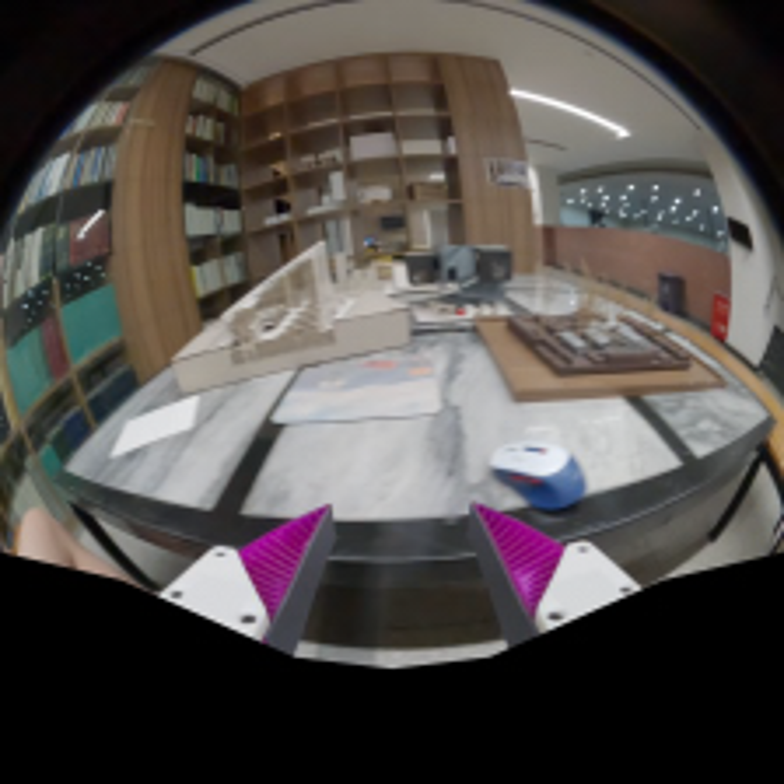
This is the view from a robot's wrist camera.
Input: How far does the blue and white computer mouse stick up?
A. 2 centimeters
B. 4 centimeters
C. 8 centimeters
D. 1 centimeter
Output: B
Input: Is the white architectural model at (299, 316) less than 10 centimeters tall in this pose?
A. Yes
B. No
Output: B
